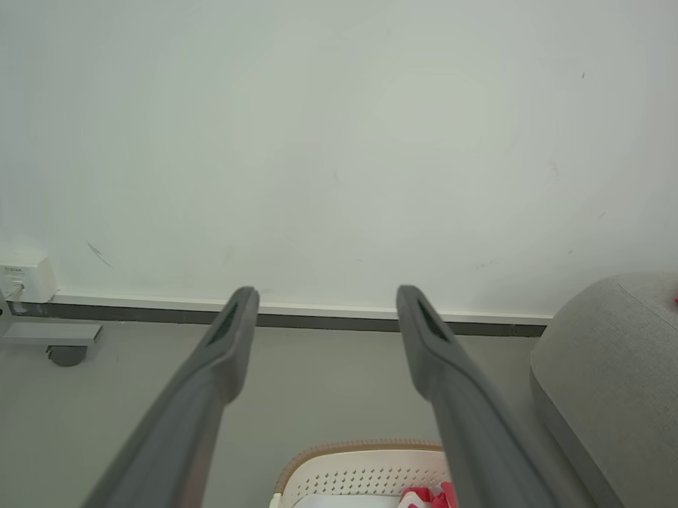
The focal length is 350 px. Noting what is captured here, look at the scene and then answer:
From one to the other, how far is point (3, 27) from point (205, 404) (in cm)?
73.9

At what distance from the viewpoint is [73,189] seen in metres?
0.606

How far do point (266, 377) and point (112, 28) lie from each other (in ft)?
2.150

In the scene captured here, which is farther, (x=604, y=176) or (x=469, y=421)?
(x=604, y=176)

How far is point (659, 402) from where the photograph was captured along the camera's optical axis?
1.420 ft

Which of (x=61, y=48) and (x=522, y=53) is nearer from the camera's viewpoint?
(x=61, y=48)

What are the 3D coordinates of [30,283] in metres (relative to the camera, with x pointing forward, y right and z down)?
(0.634, -0.615, 0.057)

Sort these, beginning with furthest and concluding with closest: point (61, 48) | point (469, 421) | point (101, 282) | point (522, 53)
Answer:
point (101, 282) → point (522, 53) → point (61, 48) → point (469, 421)

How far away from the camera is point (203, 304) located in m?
0.754

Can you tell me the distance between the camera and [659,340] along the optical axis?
18.15 inches

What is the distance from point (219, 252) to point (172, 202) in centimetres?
13.2

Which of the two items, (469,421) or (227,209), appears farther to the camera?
(227,209)

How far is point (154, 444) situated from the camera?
0.184 feet

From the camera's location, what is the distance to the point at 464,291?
2.721ft

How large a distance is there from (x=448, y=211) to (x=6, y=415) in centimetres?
89.0

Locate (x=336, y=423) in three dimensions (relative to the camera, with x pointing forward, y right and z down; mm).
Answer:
(622, -4, 314)

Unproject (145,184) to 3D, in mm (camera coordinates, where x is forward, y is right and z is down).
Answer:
(619, -358, -129)

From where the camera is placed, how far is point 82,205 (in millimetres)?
623

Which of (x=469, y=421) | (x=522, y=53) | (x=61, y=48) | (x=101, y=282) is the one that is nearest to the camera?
(x=469, y=421)

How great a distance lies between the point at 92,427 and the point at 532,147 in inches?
36.83

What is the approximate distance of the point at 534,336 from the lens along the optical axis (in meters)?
0.919

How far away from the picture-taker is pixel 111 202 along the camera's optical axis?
0.627 m

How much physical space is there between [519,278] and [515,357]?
0.642ft
